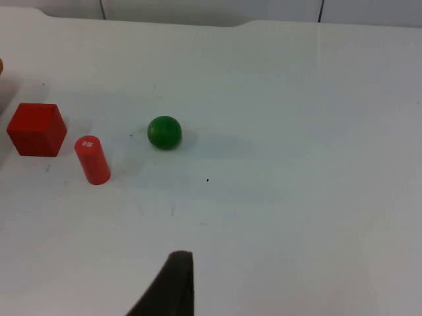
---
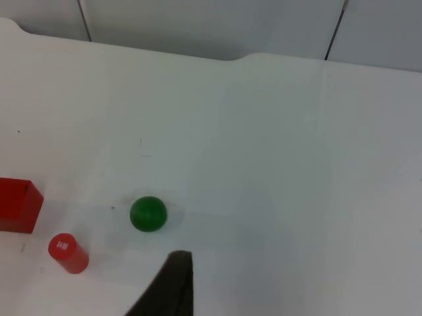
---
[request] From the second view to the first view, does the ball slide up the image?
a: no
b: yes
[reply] b
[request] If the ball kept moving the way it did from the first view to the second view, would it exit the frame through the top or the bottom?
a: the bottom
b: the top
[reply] a
